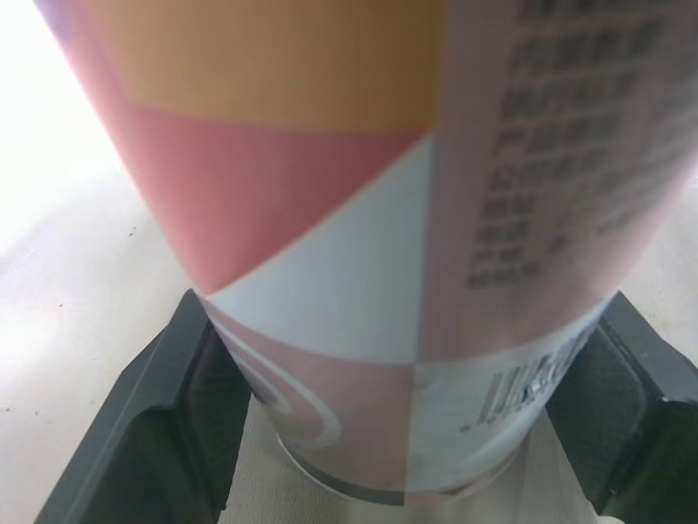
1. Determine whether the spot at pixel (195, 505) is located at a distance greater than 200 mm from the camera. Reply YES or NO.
NO
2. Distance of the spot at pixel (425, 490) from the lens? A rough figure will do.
69 mm
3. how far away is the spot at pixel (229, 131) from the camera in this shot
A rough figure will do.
40 mm
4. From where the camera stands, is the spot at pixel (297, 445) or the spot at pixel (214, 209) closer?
The spot at pixel (214, 209)
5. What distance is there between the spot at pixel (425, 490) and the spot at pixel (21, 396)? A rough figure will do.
93 mm
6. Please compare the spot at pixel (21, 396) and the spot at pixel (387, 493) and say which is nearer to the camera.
The spot at pixel (387, 493)
